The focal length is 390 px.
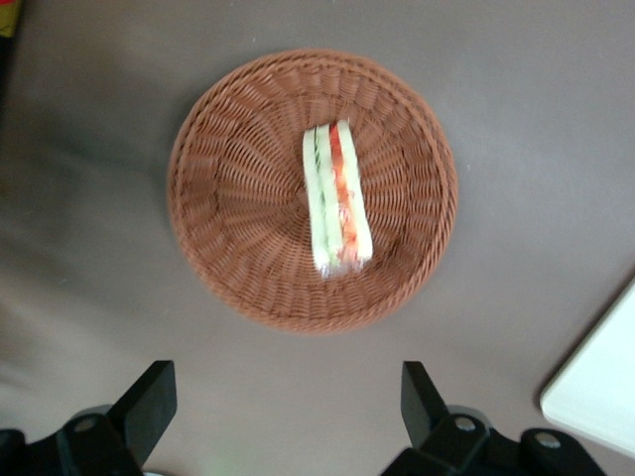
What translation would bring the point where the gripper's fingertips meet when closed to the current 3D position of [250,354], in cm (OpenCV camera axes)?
(-8.2, 9.8, 35.4)

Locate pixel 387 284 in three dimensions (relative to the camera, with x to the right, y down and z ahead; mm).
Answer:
(76, 46, 433)

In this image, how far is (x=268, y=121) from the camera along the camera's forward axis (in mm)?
405

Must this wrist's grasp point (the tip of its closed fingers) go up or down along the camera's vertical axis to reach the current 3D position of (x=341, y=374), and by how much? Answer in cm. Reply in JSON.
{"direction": "down", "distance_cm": 12.6}

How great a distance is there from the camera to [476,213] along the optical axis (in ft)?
1.461

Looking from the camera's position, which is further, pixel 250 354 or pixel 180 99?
pixel 250 354

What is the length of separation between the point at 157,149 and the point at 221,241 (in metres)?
0.126

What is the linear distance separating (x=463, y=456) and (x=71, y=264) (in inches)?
20.55

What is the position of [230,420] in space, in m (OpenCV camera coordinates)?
(-0.130, 0.257, 0.554)

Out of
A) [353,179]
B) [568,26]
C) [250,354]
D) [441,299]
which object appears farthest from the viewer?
[250,354]

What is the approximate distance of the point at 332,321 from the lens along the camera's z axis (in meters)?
0.434

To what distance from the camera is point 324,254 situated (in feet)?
1.080

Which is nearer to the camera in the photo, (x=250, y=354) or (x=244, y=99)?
(x=244, y=99)

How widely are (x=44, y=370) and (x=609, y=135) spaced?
2.517 feet

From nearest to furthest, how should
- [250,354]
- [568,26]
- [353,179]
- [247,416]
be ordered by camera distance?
1. [353,179]
2. [568,26]
3. [250,354]
4. [247,416]

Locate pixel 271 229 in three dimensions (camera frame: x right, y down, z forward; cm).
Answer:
(-5.6, -1.6, 44.5)

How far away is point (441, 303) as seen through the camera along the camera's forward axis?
1.589 feet

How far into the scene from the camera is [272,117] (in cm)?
40.3

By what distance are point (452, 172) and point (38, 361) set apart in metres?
0.590

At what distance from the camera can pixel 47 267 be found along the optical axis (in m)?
0.483

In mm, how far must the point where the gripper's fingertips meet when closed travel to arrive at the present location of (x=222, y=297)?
281

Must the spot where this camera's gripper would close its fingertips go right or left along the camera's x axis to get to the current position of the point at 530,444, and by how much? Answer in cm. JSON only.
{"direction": "right", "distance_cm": 6.4}

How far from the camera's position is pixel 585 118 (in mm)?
408

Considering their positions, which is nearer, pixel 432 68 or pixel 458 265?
pixel 432 68

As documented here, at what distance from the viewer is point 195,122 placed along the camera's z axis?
14.64 inches

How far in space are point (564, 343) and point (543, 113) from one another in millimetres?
295

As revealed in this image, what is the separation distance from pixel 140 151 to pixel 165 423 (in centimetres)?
37.1
